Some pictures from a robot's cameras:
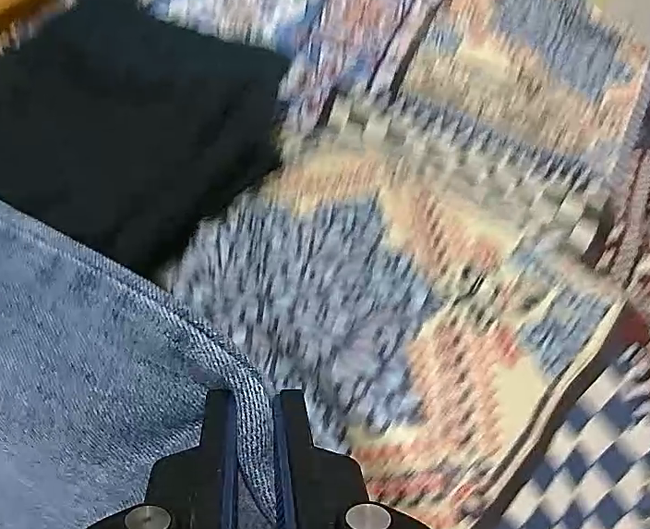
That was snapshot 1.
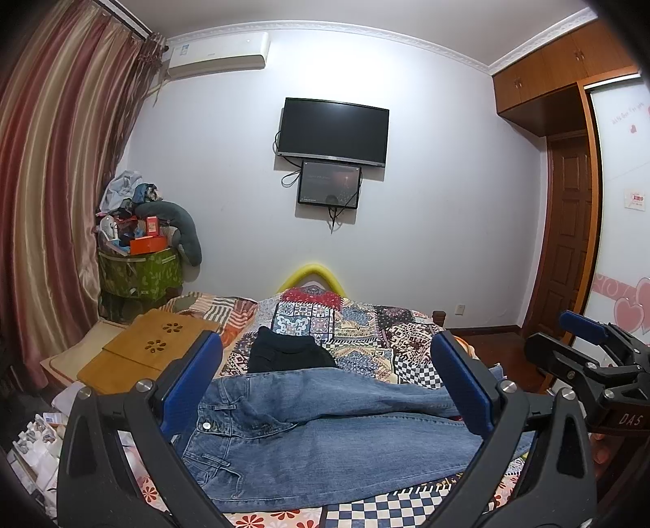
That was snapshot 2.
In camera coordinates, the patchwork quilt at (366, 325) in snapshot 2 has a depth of 910 mm.
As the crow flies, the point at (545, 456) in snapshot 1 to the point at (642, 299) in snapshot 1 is 120 mm.
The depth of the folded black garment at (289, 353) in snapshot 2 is 677 mm.
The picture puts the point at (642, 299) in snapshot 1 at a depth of 265 mm.
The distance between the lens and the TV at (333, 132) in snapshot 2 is 1494 mm.
